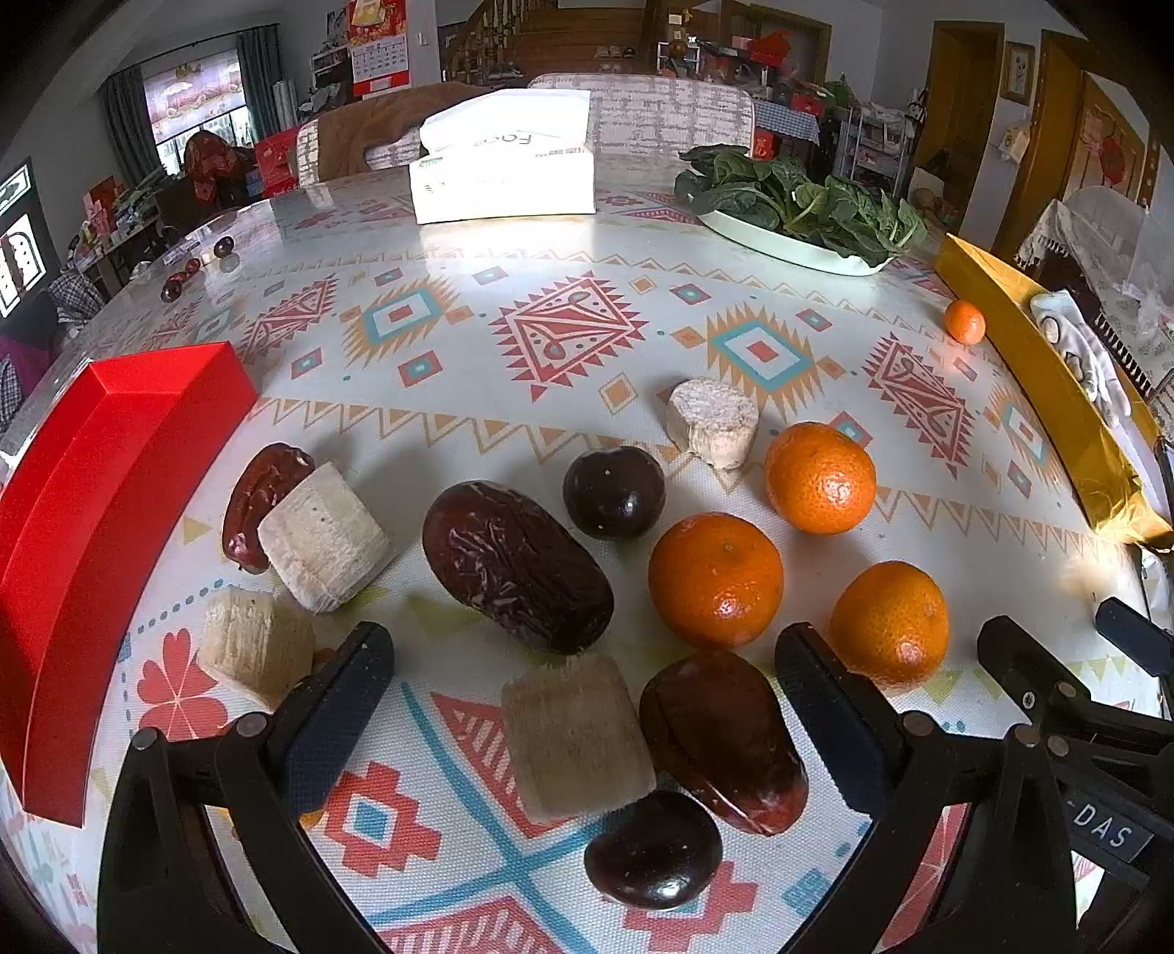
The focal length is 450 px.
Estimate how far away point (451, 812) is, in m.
0.087
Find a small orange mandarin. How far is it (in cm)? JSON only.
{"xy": [715, 571], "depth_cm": 9.7}
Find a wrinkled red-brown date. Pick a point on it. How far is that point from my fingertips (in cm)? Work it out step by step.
Where the fingertips would meet: pixel (585, 612), depth ≈ 13.1 cm
Wrinkled red-brown date: pixel (495, 548), depth ≈ 9.7 cm
Forward = object depth − fingertip depth = 9.7 − 13.1 = -3.4 cm
Right of the fingertips ≈ -2.0 cm
Down from the fingertips ≈ -2.3 cm
Total distance = √(forward² + right² + down²) = √((-3.4)² + (-2.0)² + (-2.3)²) = 4.6 cm
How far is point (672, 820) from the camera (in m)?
0.072
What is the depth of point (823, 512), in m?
0.115
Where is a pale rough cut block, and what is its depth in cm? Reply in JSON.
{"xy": [577, 743], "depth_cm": 7.6}
